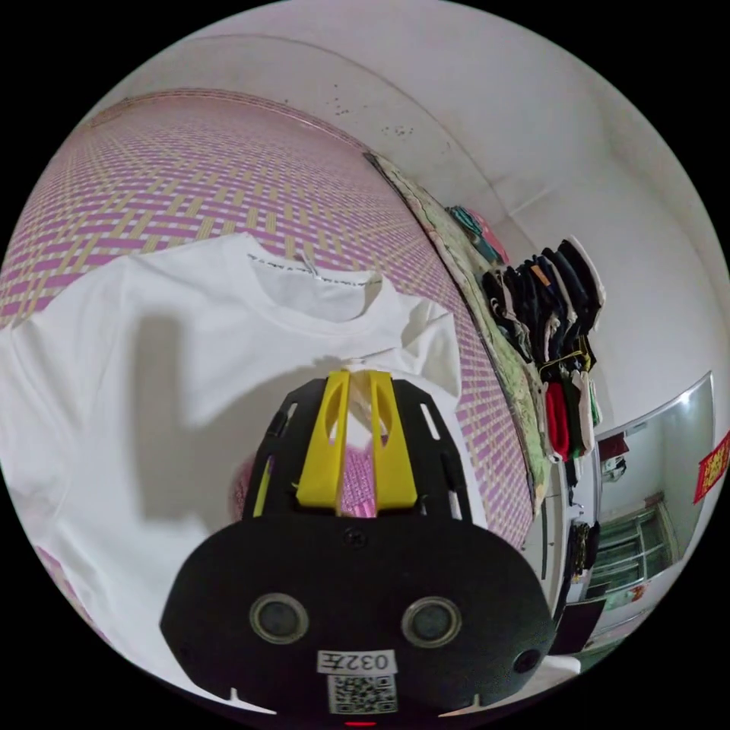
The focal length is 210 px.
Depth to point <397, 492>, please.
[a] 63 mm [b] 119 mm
a
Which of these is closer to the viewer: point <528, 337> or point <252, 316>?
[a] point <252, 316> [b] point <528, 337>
a
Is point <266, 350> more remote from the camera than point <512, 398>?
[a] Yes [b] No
b
